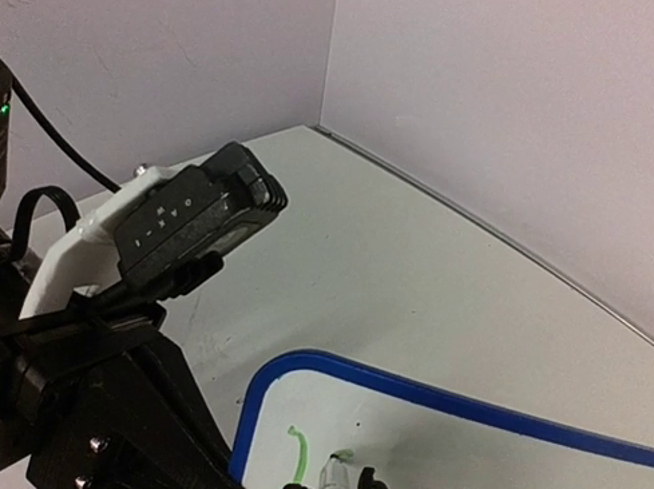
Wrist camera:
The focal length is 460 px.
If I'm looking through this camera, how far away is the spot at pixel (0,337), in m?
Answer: 0.112 meters
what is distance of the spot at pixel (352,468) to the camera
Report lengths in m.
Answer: 0.133 meters
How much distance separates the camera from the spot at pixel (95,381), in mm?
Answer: 126 millimeters
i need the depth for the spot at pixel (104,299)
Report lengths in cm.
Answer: 14.9 centimeters
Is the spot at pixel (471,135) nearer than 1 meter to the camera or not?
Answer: yep
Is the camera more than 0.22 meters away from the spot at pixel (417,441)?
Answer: nope
